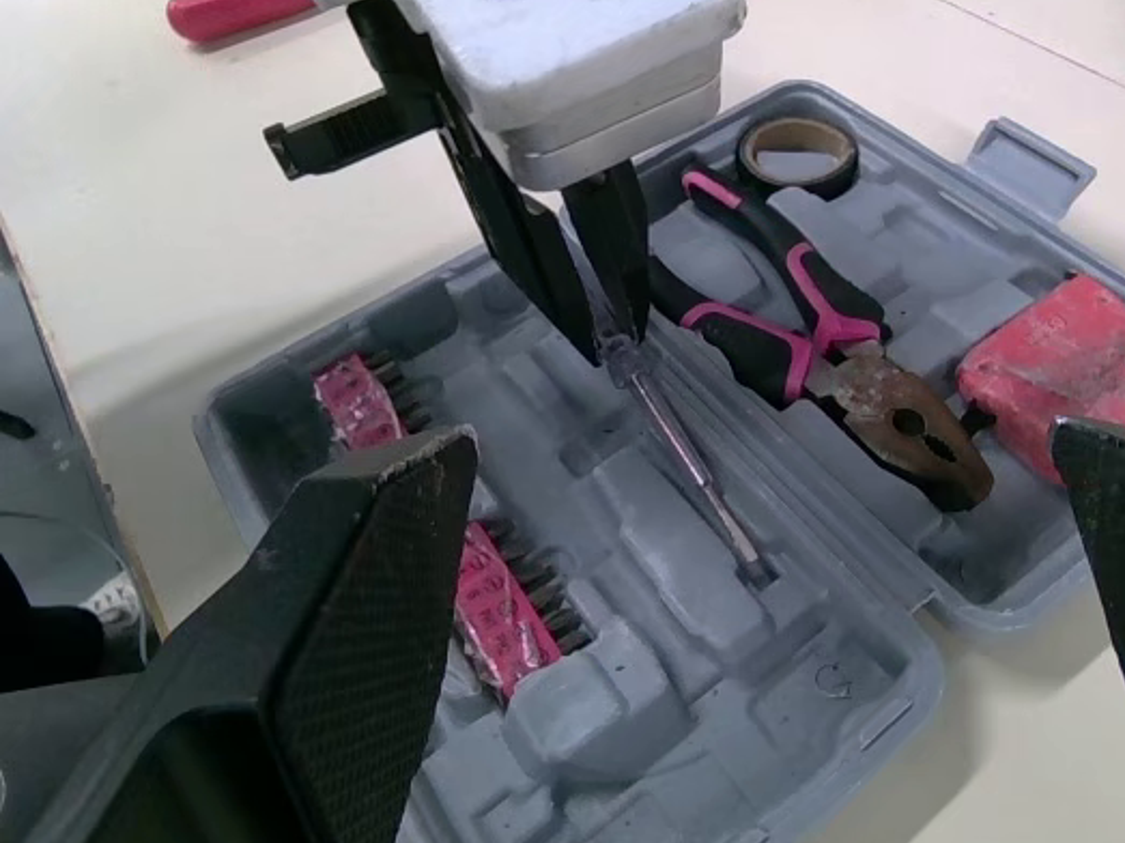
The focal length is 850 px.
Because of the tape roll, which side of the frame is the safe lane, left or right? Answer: left
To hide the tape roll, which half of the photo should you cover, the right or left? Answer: right
